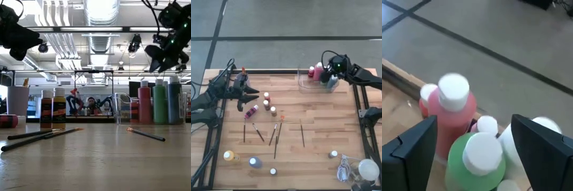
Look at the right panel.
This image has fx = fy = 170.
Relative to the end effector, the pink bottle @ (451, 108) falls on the left.
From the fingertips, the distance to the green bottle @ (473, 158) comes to three centimetres.
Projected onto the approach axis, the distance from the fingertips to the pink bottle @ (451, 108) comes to four centimetres.
